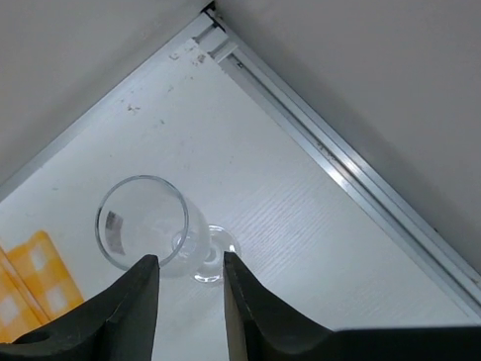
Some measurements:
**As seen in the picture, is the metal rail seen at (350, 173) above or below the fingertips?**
Above.

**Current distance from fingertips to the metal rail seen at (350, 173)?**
33.2 cm.

